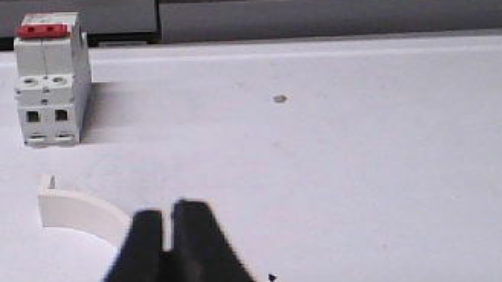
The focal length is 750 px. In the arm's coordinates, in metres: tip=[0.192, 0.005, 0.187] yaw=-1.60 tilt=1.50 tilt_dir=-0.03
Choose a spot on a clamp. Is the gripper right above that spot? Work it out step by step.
Clamp: at (83, 211)
Spot straight below the gripper: below the picture
Error right in the picture ≈ -0.059 m
Error up in the picture ≈ 0.231 m
Picture right, in the arm's axes = (cos(yaw), sin(yaw)) = (cos(-1.60), sin(-1.60)) = (-0.029, -1.000)
Picture up, in the arm's axes = (-sin(yaw), cos(yaw)) = (1.000, -0.029)
Move = error right × picture right + error up × picture up = -0.059 × (-0.029, -1.000) + 0.231 × (1.000, -0.029) = (0.233, 0.052) m
Target = tip + move = (0.192, 0.005) + (0.233, 0.052) = (0.425, 0.057) m
Distance to move = √(0.233² + 0.052²) = 0.239 m
Lined up (within 0.02 m)? 0.239 ≥ 0.02, so no
